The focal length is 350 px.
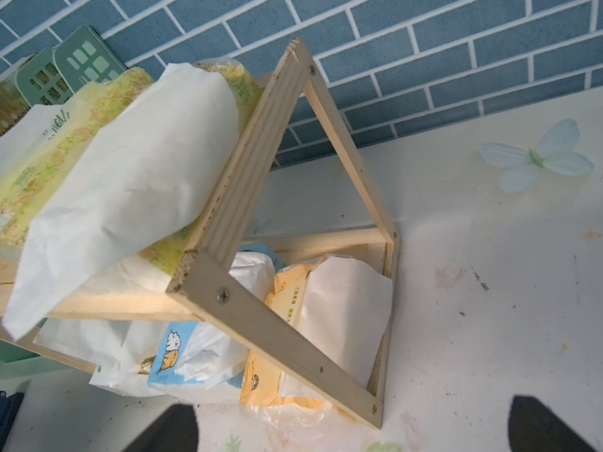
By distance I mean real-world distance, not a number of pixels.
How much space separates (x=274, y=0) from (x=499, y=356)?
1.412 ft

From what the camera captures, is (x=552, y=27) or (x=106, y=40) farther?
(x=106, y=40)

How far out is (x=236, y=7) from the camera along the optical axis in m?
0.44

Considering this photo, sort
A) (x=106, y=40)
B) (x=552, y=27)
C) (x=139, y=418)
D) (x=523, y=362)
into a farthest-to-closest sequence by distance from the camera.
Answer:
(x=106, y=40), (x=139, y=418), (x=552, y=27), (x=523, y=362)

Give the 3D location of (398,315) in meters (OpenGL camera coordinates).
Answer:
(0.099, -0.083, -0.343)

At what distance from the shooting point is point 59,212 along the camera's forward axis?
0.504 feet

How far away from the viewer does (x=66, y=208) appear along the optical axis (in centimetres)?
15.4

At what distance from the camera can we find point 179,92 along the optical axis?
0.19 meters

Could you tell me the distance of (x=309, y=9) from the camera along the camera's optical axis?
1.373 ft

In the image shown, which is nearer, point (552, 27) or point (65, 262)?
point (65, 262)

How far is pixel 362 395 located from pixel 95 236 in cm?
21.6

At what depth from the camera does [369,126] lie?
52.5 centimetres

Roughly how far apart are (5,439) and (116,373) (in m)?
0.29

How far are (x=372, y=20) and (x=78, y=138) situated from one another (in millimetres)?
337

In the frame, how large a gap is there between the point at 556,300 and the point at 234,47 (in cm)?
46.8

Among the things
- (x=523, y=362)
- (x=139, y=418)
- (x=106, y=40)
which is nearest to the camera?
(x=523, y=362)

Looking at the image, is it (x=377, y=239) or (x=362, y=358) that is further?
(x=377, y=239)

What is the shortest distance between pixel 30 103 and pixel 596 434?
698 mm

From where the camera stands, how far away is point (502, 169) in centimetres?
37.6

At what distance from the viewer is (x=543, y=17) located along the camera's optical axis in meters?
0.35

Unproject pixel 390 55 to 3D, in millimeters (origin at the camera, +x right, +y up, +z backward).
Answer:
(116, 204, -434)

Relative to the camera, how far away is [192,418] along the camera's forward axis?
0.10 m

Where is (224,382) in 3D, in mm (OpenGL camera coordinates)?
(-63, -123, -313)
